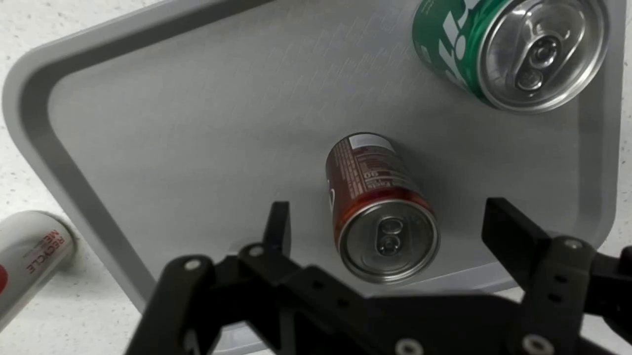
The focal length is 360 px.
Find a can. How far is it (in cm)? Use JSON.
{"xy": [385, 222], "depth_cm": 18.7}
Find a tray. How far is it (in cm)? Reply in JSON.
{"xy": [183, 109], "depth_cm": 26.1}
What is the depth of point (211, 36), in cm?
24.1
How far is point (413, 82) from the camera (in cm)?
25.7
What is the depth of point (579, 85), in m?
0.157
